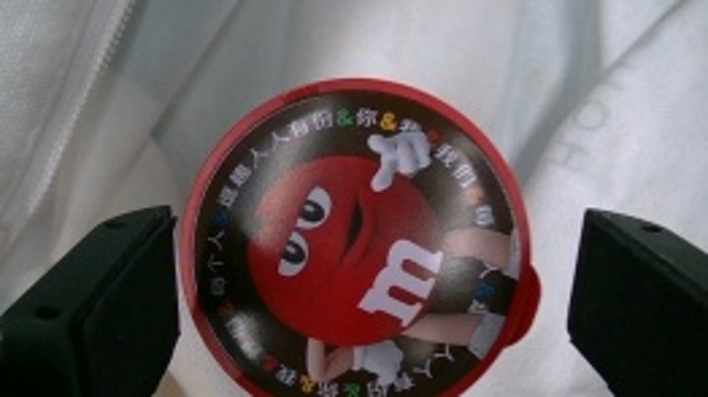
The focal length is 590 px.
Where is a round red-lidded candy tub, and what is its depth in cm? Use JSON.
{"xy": [360, 252], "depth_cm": 10.5}
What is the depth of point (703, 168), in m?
0.149
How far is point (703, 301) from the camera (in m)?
0.072
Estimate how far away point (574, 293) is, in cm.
10.4
